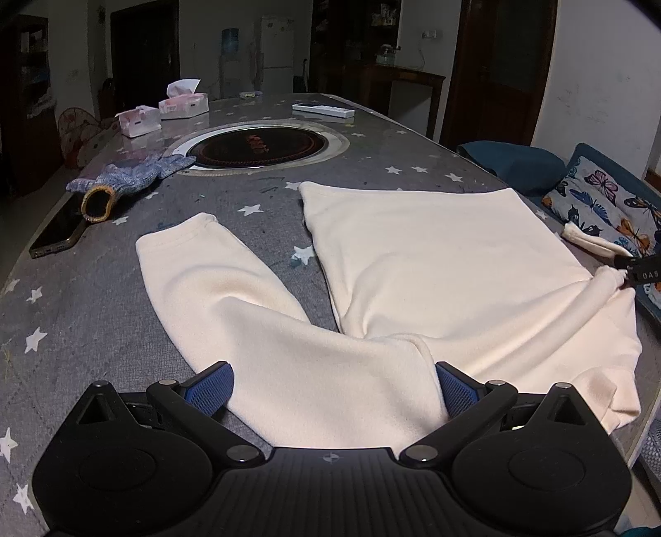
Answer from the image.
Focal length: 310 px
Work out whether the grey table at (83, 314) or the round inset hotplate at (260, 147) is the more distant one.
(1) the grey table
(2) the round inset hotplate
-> 2
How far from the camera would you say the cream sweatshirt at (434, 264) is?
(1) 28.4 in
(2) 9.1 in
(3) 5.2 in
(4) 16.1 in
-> 2
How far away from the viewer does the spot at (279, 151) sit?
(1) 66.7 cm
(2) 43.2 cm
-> 2
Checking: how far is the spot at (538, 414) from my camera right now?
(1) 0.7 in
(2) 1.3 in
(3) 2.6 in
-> 3
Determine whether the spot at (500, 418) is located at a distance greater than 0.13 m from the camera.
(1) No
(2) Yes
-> 1
